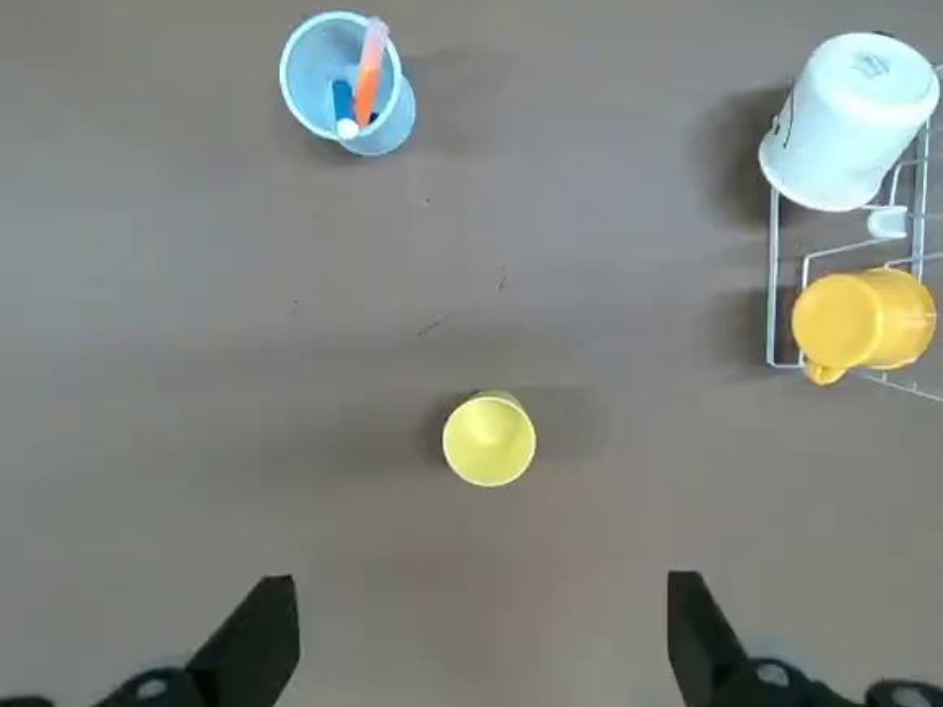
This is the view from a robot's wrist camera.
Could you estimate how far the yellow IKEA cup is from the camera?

560 millimeters or so.

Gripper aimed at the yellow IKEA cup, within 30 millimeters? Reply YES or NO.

NO.

